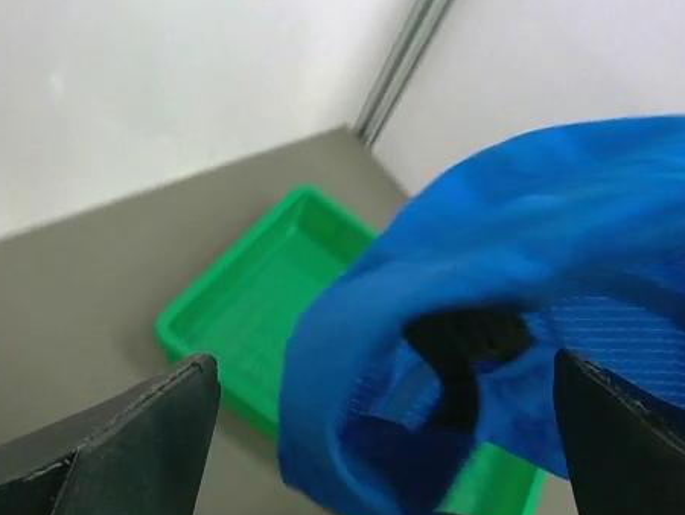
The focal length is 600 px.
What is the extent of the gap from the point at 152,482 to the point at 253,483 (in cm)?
43.6

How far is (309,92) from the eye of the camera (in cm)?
71.6

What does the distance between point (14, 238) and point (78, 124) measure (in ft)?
0.44

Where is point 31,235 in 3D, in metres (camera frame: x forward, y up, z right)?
(0.580, 0.020, -0.294)

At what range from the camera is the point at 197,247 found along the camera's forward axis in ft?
2.08

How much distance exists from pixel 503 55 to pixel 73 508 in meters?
0.68

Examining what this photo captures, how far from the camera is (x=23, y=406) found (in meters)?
0.49

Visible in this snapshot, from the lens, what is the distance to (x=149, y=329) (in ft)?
1.85

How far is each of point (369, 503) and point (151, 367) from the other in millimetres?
485

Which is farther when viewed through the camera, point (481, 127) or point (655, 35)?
point (481, 127)

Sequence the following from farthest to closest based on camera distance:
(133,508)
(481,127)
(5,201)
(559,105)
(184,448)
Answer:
(481,127) → (559,105) → (5,201) → (184,448) → (133,508)

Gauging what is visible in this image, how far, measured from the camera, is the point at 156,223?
635 millimetres

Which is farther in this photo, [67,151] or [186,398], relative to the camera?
[67,151]

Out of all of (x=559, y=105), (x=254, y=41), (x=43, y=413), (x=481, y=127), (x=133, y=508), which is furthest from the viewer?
(x=481, y=127)

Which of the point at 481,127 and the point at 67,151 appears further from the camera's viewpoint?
the point at 481,127

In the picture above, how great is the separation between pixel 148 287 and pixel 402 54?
1.377 ft

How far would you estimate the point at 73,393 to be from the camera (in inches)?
20.01

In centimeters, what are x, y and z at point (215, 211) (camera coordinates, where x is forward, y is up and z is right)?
(67.2, 5.1, -14.0)

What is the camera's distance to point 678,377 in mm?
158

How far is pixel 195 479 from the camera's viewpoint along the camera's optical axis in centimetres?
13.2

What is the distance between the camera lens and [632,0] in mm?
556

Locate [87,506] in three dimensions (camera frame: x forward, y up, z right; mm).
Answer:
(86, -36, -37)

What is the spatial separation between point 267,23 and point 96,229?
0.855ft
